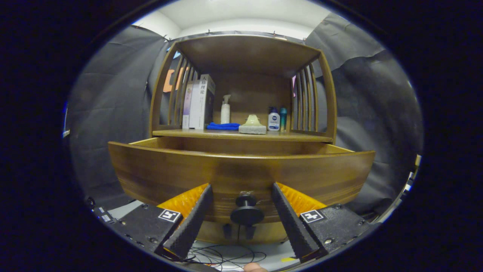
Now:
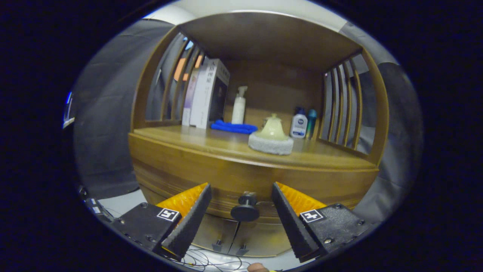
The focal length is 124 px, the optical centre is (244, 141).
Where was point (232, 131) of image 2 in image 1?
[224, 129]
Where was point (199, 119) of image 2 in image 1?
[197, 122]
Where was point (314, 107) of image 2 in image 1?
[284, 105]
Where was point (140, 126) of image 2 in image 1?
[156, 128]
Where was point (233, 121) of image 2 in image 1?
[222, 123]
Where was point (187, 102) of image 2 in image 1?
[185, 110]
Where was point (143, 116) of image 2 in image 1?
[158, 120]
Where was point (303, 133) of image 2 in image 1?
[278, 126]
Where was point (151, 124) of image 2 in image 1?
[162, 127]
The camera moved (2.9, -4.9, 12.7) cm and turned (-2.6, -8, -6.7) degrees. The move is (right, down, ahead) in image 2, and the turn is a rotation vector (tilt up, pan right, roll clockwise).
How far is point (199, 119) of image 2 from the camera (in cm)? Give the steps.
Same point in image 1: (197, 122)
Lens distortion: small
With the camera's turn undone = (197, 122) rotated by (2.6, 8, 6.7) degrees = (218, 113)
Parallax in x = 218 - 199 = 19 px
Pixels from centre = 218 - 244 = -26 px
Depth = (focal length * move right - pixels from centre * move ahead) / parallax = (124 * 2.9 - (-26) * 12.7) / 19 = (359.6 - (-330.2)) / 19 = 689.8 / 19 = 36.3 cm
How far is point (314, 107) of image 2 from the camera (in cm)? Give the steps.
Same point in image 1: (284, 105)
Lens distortion: too large to triangulate
Estimated depth: about 46.4 cm
